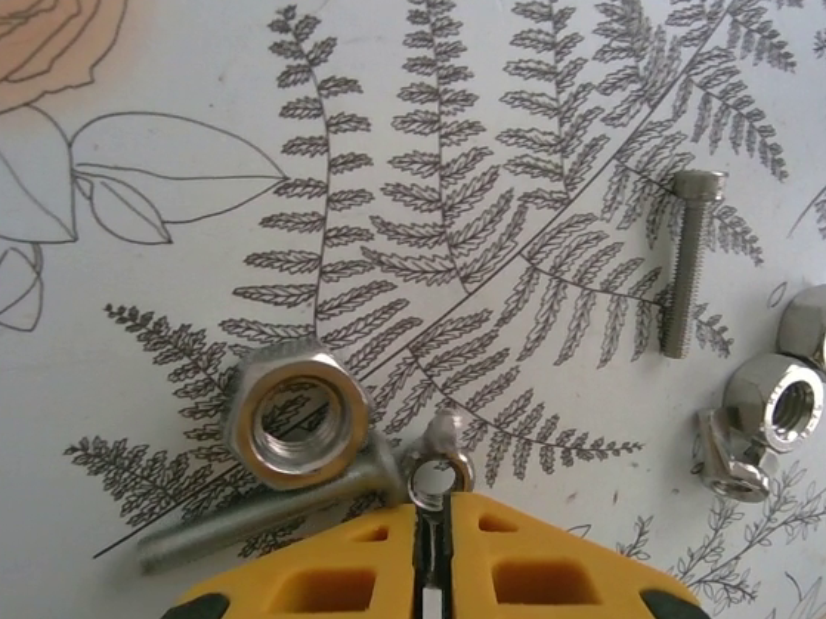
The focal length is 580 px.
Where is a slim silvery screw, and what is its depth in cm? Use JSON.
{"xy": [683, 260], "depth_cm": 10.8}
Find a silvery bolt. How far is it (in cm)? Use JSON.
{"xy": [235, 526], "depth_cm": 8.3}
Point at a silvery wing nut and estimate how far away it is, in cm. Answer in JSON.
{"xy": [730, 460], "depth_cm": 11.6}
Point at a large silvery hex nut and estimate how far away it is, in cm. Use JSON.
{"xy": [297, 415], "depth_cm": 8.6}
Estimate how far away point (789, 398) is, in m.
0.12
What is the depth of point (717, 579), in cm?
13.4
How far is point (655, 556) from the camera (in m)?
0.12
